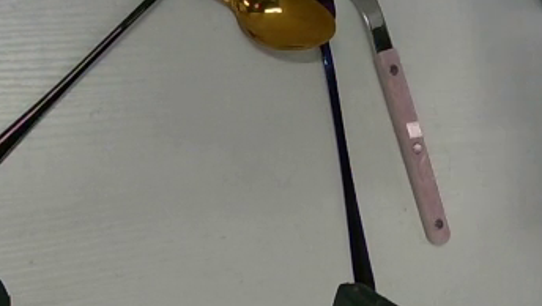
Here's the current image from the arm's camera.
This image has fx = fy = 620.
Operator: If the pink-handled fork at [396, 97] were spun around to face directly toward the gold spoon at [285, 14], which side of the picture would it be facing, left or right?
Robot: left
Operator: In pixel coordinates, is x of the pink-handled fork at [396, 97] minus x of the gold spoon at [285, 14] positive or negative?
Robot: positive
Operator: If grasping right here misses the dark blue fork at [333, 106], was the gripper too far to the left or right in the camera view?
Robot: left
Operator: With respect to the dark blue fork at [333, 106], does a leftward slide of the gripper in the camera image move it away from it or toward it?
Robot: away from it
